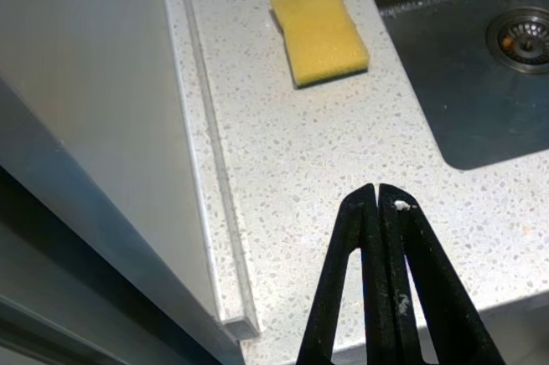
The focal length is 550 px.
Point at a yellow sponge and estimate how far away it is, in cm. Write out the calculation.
Pixel: (323, 43)
Edge pixels: (285, 40), (351, 20)
Apparent size = sqrt((351 - 285)**2 + (40 - 20)**2) = 69 px
Actual size ~ 5.3 cm
Distance = focal length * actual size / apparent size = 550 * 5.3 / 69 = 42.2 cm
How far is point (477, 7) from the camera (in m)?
0.76
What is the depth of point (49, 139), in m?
0.15
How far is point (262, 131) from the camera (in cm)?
40.3
